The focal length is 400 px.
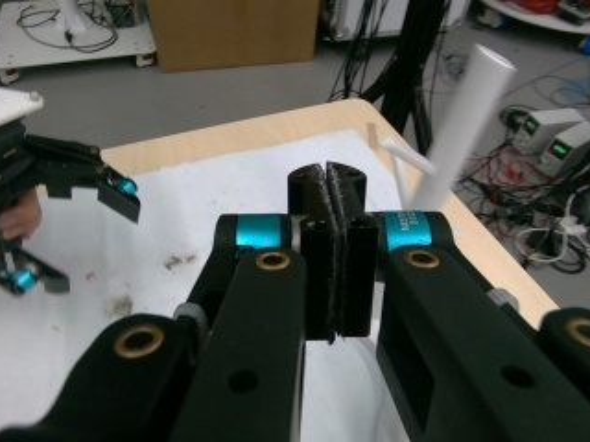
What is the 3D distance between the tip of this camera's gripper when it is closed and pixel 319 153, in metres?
0.428

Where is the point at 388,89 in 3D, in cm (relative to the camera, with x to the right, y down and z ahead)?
(30.8, -43.6, 132.4)

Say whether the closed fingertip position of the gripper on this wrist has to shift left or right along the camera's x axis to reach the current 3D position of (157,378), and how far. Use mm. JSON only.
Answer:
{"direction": "left", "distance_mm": 25}

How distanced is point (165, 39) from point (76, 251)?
5.125ft

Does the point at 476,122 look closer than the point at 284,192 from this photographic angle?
Yes

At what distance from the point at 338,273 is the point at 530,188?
1.572 m

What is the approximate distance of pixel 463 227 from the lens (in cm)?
47.9

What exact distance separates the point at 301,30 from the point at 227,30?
336 millimetres

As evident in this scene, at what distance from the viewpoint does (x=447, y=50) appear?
216.2cm

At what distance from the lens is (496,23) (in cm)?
234.5

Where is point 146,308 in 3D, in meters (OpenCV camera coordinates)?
(-0.137, 0.081, 0.369)

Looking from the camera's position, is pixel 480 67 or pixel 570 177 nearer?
pixel 480 67

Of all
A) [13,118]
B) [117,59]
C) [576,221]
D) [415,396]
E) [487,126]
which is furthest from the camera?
[117,59]

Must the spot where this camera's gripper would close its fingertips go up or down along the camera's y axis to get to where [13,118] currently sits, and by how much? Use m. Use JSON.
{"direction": "up", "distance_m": 0.075}

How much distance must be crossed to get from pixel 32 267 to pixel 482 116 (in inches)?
11.19

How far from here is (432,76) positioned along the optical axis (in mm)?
1973

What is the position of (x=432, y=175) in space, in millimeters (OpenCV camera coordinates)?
(79, -26, 232)

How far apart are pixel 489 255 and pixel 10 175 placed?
18.25 inches

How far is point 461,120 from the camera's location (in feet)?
0.674

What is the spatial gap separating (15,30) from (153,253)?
2.009 m

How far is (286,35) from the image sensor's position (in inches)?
71.76

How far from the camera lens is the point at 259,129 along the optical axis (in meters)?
0.582

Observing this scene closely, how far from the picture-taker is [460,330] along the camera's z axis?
58 mm

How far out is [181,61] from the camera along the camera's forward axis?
178.8cm

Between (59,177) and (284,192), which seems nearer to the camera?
(59,177)

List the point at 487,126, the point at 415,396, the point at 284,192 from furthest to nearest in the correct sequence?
the point at 487,126
the point at 284,192
the point at 415,396

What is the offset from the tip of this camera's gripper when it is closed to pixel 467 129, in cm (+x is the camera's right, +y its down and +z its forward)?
(8.1, -5.4, 9.5)
